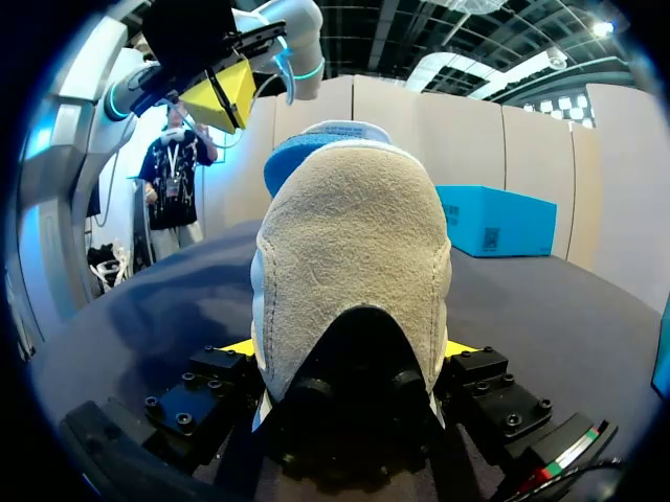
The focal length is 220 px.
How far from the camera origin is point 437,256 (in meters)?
0.074

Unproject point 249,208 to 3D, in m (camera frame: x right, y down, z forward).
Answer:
(-0.925, -0.451, 1.858)

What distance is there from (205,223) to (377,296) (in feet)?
6.913

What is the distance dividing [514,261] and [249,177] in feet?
6.647

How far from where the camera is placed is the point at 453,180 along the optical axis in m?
1.687

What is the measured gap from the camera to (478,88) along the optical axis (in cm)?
337.5

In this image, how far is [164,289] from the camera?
0.721 feet

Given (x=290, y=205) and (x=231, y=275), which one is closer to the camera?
(x=290, y=205)

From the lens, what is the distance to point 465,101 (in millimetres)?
1425

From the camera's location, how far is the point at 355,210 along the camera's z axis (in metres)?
0.067

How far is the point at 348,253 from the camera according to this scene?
65mm

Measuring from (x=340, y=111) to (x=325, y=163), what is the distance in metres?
1.774

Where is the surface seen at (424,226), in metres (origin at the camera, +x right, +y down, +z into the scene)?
(0.026, -0.011, 0.073)

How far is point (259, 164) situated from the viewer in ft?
5.807

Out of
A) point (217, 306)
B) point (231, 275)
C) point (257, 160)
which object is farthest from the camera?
point (257, 160)

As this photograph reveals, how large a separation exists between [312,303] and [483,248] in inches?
16.59

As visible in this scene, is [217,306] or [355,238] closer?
[355,238]

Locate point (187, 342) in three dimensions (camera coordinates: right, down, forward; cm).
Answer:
(-13.5, 7.1, 13.7)

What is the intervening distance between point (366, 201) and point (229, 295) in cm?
22.3

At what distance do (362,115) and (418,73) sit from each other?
13.300ft

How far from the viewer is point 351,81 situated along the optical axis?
4.414ft

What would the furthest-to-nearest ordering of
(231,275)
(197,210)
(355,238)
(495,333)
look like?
1. (197,210)
2. (231,275)
3. (495,333)
4. (355,238)

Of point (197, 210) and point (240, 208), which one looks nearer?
point (197, 210)
